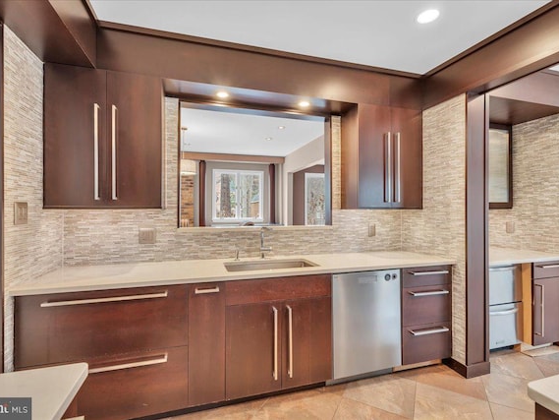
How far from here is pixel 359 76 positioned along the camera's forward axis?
2.45 meters

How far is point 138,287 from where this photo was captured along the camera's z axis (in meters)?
1.72

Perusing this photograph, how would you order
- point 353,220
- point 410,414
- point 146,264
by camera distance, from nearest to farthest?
1. point 410,414
2. point 146,264
3. point 353,220

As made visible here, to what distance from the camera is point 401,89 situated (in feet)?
8.50

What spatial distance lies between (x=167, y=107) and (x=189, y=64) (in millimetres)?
409

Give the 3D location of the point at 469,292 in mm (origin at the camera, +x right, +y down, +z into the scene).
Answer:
(1433, 624, 2288)

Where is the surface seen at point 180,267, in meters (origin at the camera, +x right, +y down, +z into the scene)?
(-0.70, 0.40, 2.11)

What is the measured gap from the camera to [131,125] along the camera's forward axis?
77.6 inches

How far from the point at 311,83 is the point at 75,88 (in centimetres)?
159

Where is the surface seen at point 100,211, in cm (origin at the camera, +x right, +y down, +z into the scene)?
(-129, 1, 218)

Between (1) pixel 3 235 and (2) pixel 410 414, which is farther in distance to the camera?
(2) pixel 410 414

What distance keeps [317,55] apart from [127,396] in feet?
8.38

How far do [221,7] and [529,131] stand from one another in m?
3.16

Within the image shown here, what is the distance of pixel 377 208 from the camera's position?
2551 millimetres

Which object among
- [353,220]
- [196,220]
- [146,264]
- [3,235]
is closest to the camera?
[3,235]

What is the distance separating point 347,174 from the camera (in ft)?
8.67

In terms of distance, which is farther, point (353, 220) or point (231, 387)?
point (353, 220)

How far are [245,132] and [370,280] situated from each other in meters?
3.47

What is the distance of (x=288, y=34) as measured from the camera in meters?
1.99

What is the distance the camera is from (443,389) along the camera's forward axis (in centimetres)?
214

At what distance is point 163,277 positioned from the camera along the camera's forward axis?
178cm

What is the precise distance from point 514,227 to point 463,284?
1.44 meters
